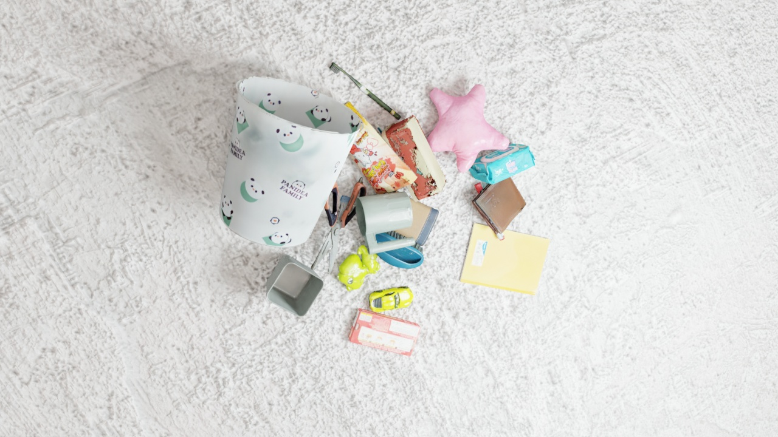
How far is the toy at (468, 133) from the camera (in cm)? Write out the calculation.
Endpoints: (430, 90), (467, 171)
Real size ≈ 19.3 cm
Size in pixels = sqrt((467 - 430)^2 + (171 - 90)^2) = 89 px
Focal length ≈ 560 px
Distance = focal length * real size / size in pixels = 560 * 19.3 / 89 = 121.4 cm
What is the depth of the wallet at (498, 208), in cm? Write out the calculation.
Endpoints: (509, 178), (500, 239)
Real size ≈ 14.1 cm
Size in pixels = sqrt((509 - 500)^2 + (239 - 178)^2) = 62 px
Distance = focal length * real size / size in pixels = 560 * 14.1 / 62 = 127.4 cm
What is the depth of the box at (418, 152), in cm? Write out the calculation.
Endpoints: (397, 122), (433, 195)
Real size ≈ 17.2 cm
Size in pixels = sqrt((433 - 397)^2 + (195 - 122)^2) = 81 px
Distance = focal length * real size / size in pixels = 560 * 17.2 / 81 = 118.9 cm
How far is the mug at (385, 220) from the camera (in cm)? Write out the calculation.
Endpoints: (379, 194), (390, 250)
Real size ≈ 12.0 cm
Size in pixels = sqrt((390 - 379)^2 + (250 - 194)^2) = 57 px
Distance = focal length * real size / size in pixels = 560 * 12.0 / 57 = 117.9 cm
